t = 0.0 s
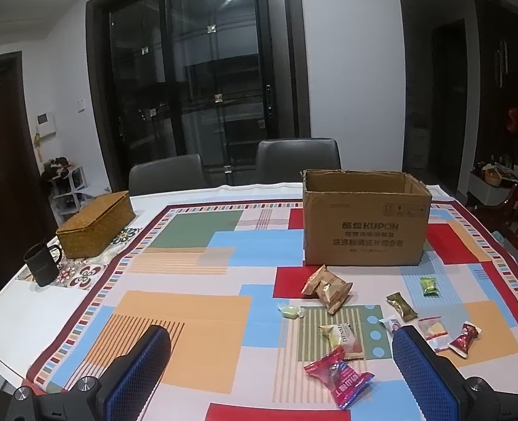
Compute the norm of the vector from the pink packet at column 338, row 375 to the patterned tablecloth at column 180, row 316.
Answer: 0.28 m.
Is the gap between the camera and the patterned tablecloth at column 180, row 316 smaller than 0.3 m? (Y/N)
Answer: N.
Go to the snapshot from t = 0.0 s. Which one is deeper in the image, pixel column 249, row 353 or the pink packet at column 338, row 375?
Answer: Pixel column 249, row 353.
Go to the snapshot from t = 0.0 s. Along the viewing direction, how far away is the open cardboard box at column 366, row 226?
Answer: 0.45 m.
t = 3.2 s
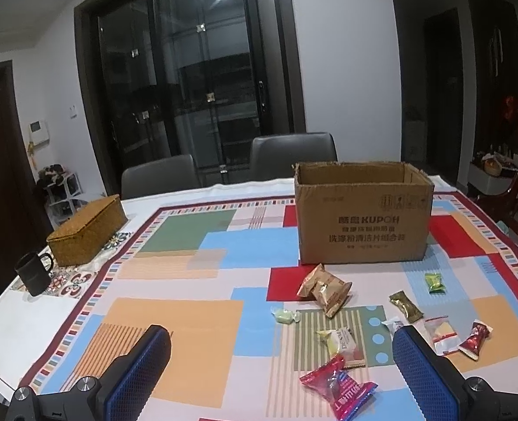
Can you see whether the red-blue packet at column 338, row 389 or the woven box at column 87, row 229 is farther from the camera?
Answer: The woven box.
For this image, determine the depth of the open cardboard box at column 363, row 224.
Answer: 0.42 m.
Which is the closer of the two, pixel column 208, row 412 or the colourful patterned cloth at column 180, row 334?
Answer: Pixel column 208, row 412.
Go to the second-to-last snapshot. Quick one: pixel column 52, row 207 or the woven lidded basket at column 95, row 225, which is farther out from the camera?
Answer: Pixel column 52, row 207.
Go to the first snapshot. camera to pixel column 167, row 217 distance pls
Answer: 0.81 m.
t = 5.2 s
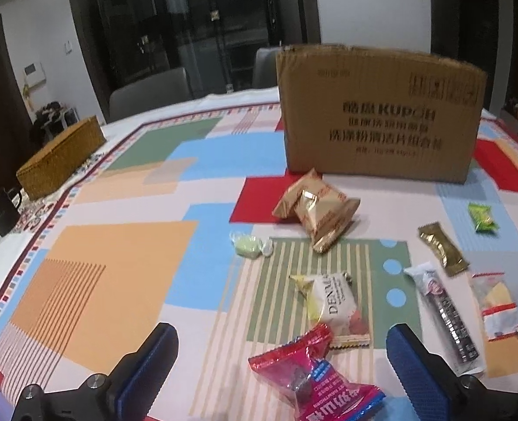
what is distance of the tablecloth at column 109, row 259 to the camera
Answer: 0.28 m.
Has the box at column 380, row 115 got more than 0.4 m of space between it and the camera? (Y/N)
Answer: N.
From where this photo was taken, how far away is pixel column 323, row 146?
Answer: 0.30 m.
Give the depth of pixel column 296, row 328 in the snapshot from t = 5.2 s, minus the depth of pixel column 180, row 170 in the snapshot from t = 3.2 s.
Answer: -0.90 m.
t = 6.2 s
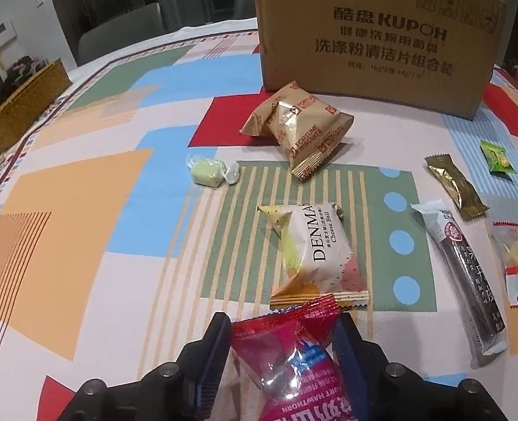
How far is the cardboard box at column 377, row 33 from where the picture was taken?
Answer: 0.18 m.
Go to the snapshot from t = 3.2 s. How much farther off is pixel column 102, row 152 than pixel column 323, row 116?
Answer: 0.33 m.
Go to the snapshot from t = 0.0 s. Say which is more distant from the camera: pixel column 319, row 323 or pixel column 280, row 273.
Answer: Pixel column 280, row 273.
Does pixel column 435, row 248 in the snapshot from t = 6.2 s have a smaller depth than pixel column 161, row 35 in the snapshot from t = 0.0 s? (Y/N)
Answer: Y.
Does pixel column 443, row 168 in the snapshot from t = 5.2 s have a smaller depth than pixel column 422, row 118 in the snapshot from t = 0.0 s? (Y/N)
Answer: Y.
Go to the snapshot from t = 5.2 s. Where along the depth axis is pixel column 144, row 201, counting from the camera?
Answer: 0.36 m.
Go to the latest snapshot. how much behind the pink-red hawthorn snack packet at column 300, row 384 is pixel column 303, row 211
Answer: 0.05 m.
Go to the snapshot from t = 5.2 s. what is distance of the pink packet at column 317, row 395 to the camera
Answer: 0.12 m.
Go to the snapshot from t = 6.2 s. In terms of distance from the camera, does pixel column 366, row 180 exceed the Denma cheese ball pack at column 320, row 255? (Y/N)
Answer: Y.
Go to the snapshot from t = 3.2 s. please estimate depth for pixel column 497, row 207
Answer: 0.71 m.
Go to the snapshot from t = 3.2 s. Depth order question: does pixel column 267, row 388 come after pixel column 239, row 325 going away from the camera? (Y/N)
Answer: N.
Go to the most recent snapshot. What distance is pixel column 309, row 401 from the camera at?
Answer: 0.08 m.
